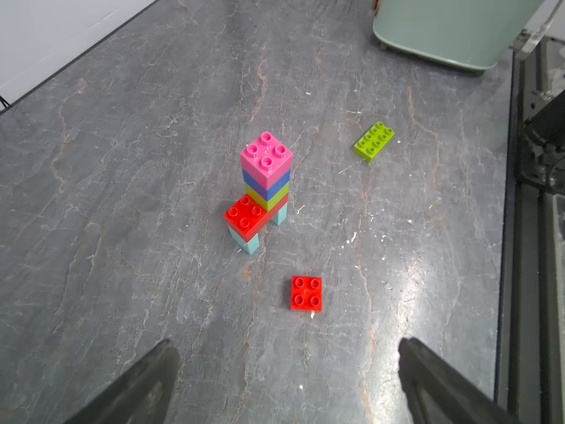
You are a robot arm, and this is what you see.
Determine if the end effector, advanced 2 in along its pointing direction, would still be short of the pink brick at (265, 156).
Yes
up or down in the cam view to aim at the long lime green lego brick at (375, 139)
up
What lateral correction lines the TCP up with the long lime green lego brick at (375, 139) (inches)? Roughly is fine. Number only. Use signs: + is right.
+5
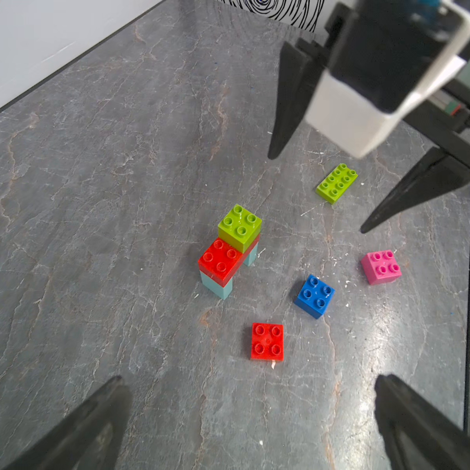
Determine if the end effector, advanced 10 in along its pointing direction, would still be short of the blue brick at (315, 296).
No
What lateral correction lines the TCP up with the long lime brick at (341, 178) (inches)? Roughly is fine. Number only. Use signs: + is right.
+5
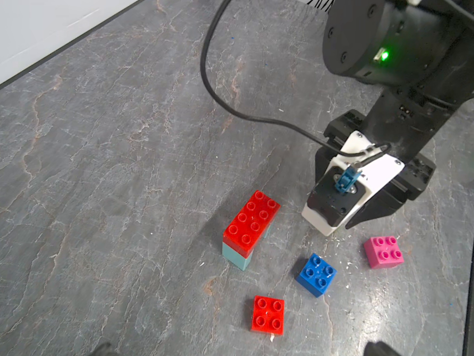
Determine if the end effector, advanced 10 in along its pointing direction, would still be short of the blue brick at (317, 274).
No
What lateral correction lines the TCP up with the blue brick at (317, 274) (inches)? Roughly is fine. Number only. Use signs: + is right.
+3
